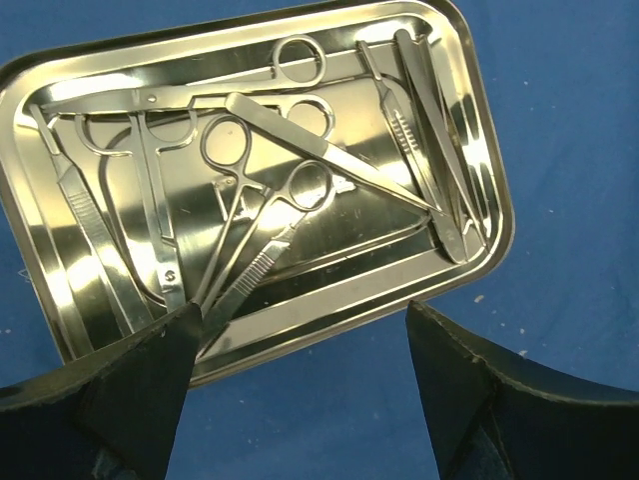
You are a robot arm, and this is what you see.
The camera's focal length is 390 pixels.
Tell me: the spot at pixel x=576, y=227 or the spot at pixel x=244, y=87, which is nearer the camera?
=> The spot at pixel x=244, y=87
What's the z-distance of the spot at pixel x=334, y=88 from the camera?
=> 20.8 cm
How much distance separates the camera from the spot at pixel x=188, y=63?
=> 18.8 cm
For the spot at pixel x=529, y=32 and the spot at pixel x=143, y=111, whose distance to the camera is larger?
=> The spot at pixel x=529, y=32
How far back from the lens is the spot at pixel x=481, y=302?
=> 23.4 cm
